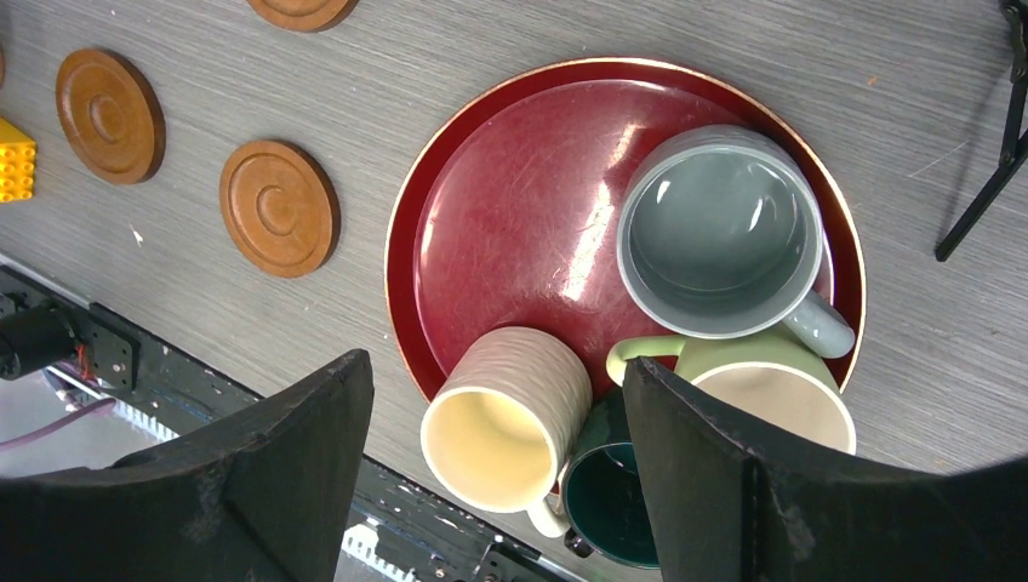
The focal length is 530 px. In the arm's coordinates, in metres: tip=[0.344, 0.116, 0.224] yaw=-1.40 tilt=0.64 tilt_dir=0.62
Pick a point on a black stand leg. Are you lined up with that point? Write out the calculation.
Black stand leg: pixel (993, 187)
Spot straight below the gripper: (603, 232)
Gap right in the picture ≈ 0.185 m
Gap up in the picture ≈ 0.038 m
Picture right, in the arm's axes = (cos(yaw), sin(yaw)) = (cos(-1.40), sin(-1.40)) = (0.170, -0.985)
Picture up, in the arm's axes = (-sin(yaw), cos(yaw)) = (0.985, 0.170)
Move = gap right × picture right + gap up × picture up = 0.185 × (0.170, -0.985) + 0.038 × (0.985, 0.170) = (0.069, -0.176) m
Target = tip + move = (0.344, 0.116) + (0.069, -0.176) = (0.413, -0.060) m
Distance to move = √(0.069² + (-0.176)²) = 0.189 m
Lined up (within 0.02 m)? 0.189 ≥ 0.02, so no
